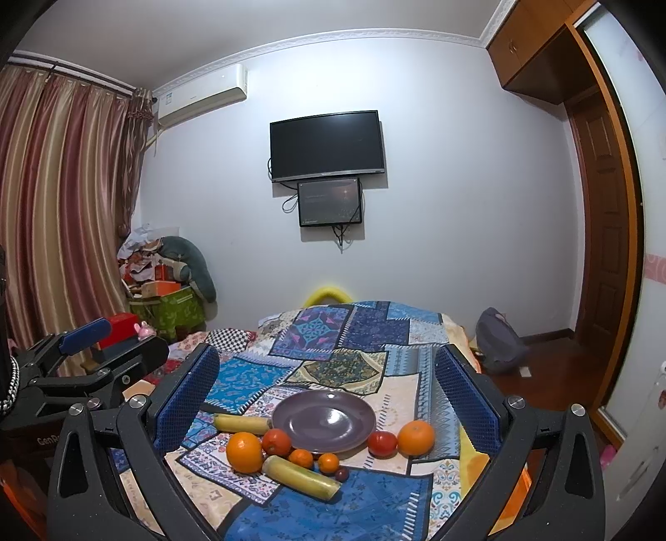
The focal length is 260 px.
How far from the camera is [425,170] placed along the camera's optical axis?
57.86 inches

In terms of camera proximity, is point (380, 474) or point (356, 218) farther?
point (356, 218)

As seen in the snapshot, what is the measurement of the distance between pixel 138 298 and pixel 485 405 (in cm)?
189.8

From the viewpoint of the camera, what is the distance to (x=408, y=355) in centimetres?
65.8

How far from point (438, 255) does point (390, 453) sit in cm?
143.8

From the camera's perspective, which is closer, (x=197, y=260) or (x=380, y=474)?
(x=380, y=474)

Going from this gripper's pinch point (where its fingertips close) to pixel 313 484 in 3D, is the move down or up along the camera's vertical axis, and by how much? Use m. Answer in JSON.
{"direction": "down", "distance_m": 0.240}

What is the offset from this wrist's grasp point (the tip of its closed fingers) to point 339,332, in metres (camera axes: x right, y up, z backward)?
(0.043, -0.142, -0.672)

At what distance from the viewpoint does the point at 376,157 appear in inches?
56.84

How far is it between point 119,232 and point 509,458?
2.384m

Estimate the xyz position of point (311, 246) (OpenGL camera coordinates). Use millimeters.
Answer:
(-91, 195, -1675)

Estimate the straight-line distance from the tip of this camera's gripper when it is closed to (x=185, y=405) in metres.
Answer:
0.075

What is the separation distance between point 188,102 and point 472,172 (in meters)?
2.194

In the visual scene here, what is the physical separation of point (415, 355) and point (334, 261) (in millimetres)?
1079

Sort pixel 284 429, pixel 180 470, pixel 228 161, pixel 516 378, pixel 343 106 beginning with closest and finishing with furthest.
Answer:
pixel 180 470, pixel 284 429, pixel 516 378, pixel 343 106, pixel 228 161

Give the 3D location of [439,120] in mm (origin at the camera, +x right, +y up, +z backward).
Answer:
(773, 1056, -1381)

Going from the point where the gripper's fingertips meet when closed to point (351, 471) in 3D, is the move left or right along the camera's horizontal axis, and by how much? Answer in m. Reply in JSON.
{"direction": "right", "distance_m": 0.039}

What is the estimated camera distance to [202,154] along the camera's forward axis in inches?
66.37

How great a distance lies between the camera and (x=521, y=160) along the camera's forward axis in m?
1.316

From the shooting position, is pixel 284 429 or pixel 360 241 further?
pixel 360 241

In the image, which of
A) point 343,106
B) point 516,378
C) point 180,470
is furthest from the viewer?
point 343,106

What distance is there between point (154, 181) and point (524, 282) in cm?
311.6

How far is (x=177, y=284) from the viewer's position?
1.606 meters

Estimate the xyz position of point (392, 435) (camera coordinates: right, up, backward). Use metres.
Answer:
(0.109, -0.258, -0.350)

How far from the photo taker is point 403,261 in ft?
5.248

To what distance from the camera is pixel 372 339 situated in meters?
0.754

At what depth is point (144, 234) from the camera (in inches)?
69.21
